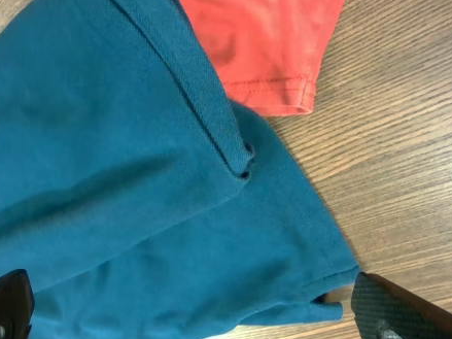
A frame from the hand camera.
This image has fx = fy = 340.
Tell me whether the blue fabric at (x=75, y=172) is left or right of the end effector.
Left.

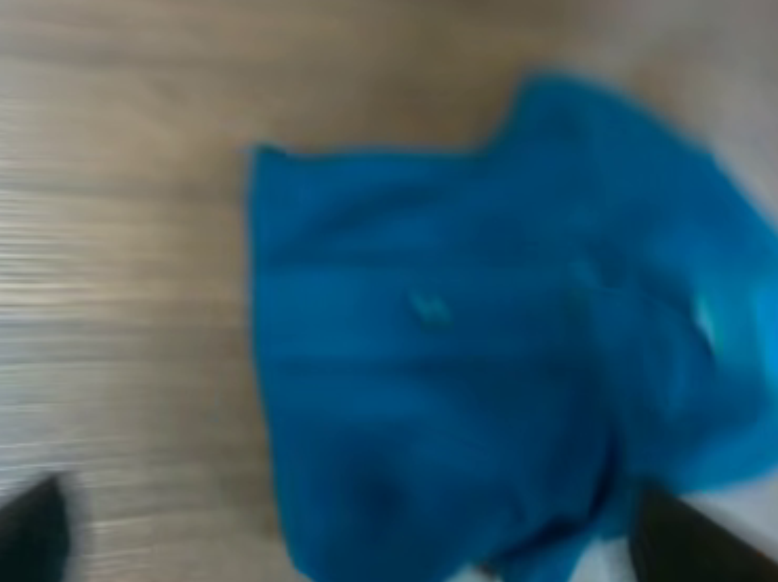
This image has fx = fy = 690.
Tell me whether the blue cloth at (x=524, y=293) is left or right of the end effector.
Right.

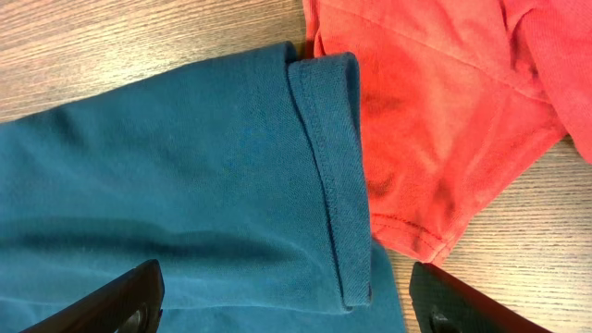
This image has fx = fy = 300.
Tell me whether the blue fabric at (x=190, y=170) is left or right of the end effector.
Left.

